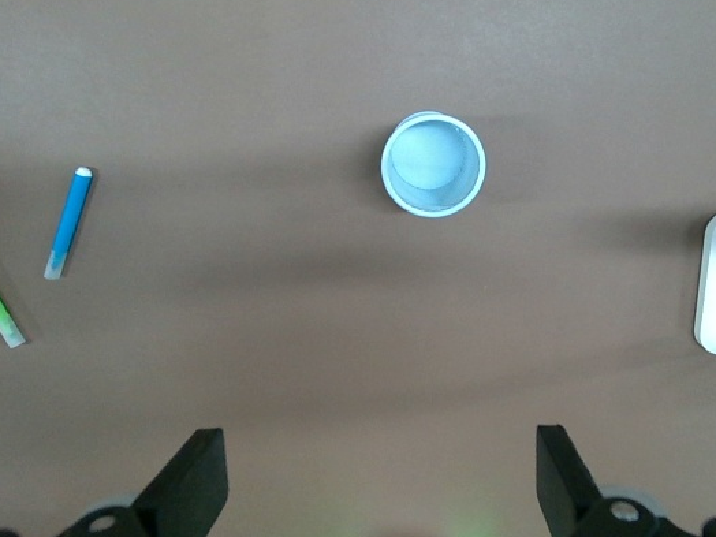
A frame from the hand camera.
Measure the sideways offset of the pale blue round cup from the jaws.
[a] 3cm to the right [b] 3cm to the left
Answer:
[a]
